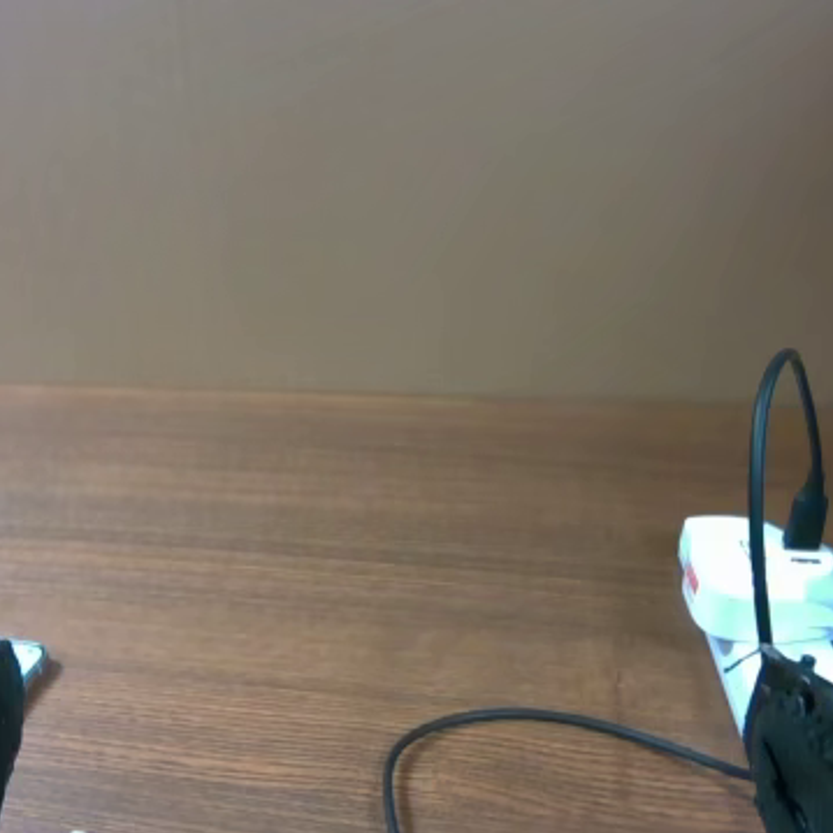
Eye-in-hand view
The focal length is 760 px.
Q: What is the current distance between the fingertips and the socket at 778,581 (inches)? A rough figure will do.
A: 11 in
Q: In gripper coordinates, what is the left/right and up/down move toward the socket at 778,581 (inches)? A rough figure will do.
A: 7 in to the right, 5 in down
